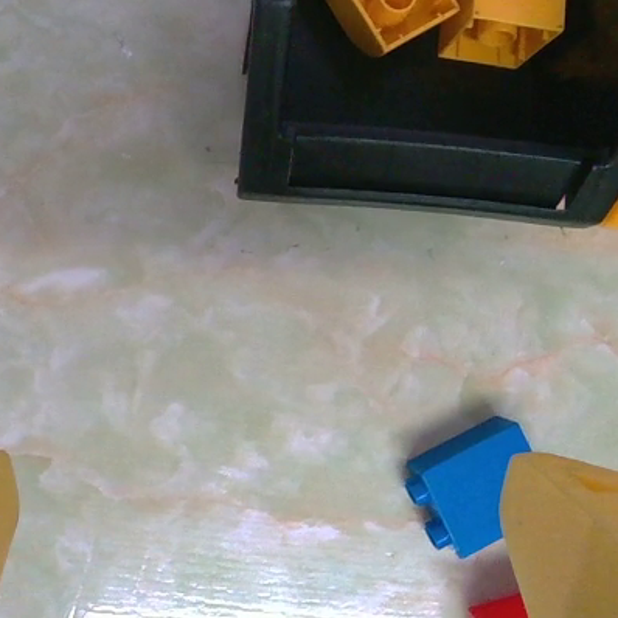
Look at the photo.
jaw tips to the black bin seen at <423, 168> forward along the approach axis: 10.9 centimeters
planar gripper move to the blue lego seen at <468, 485>: Right 7.0 centimeters, down 9.4 centimeters
fingers to the blue lego seen at <468, 485> forward along the approach axis: 7.2 centimeters
claw alignment to the black bin seen at <423, 168>: Right 5.0 centimeters, up 0.4 centimeters
